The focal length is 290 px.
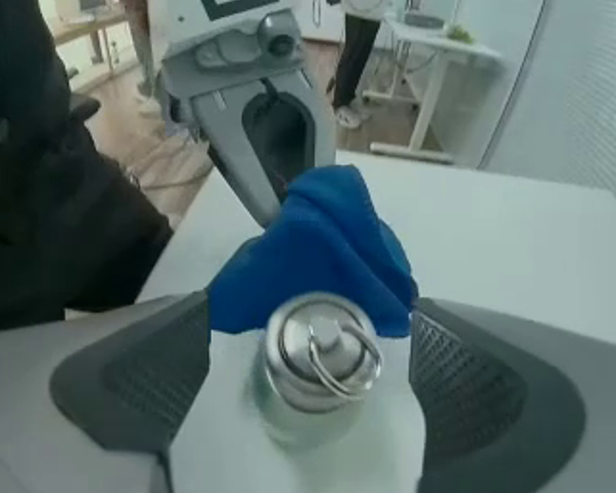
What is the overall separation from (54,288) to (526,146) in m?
1.57

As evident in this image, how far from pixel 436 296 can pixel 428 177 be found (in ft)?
0.73

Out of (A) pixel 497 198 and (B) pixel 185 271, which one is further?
(A) pixel 497 198

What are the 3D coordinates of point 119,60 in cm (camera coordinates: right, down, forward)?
(-223.9, -200.2, 254.3)

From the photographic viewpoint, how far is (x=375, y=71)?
267.3 cm

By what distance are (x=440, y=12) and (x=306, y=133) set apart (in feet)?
9.27

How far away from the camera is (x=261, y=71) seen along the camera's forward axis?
159 mm

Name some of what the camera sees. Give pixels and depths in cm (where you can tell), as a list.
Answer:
- drink container (315,357)
- cloth (321,234): 14.8 cm

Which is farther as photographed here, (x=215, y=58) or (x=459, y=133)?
(x=459, y=133)

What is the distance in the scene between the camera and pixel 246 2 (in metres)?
0.12

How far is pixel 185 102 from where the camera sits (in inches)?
5.77

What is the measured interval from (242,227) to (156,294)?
0.407ft

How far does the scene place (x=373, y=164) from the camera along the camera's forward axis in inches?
18.08

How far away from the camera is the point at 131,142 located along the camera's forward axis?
1.77 m

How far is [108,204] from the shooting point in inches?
11.11

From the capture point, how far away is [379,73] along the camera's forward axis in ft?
8.80

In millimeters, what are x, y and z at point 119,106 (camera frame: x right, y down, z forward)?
(-1672, -1122, 2072)

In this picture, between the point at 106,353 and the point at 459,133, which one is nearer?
the point at 106,353
